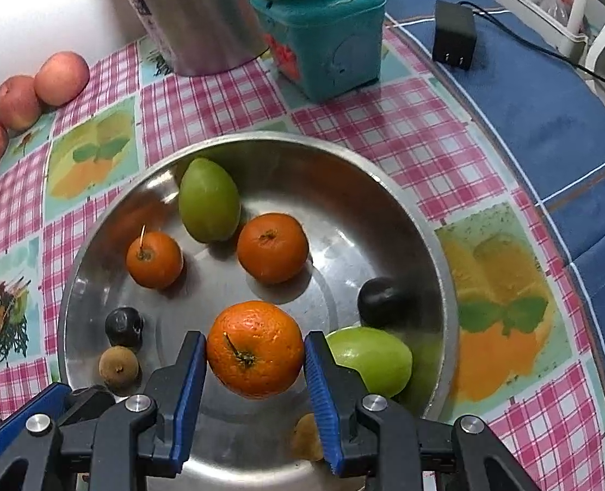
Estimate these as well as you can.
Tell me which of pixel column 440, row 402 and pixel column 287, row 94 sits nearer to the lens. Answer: Pixel column 440, row 402, it seems.
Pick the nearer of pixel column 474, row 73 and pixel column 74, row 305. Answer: Pixel column 74, row 305 is closest.
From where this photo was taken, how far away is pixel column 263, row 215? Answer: Depth: 18.3cm.
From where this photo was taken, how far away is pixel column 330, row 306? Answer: About 19.1cm from the camera.
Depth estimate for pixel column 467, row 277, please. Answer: Maybe 18.6cm.
